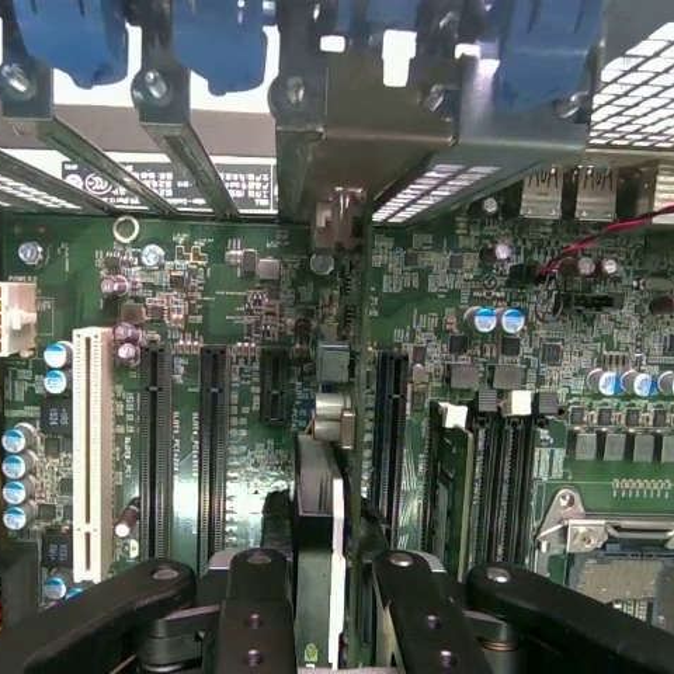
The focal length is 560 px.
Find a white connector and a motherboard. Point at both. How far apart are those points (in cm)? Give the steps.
White connector: at (91, 343), depth ≈ 18.0 cm
Motherboard: at (510, 414), depth ≈ 18.2 cm
Difference in the image plane ≈ 13.9 cm
Depth difference = 18.2 - 18.0 = 0.2 cm
Total distance = √(difference in the image plane² + depth difference²) = √(13.9² + 0.2²) = 13.9 cm
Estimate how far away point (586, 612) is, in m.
0.088
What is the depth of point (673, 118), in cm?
12.8
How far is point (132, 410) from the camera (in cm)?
19.4
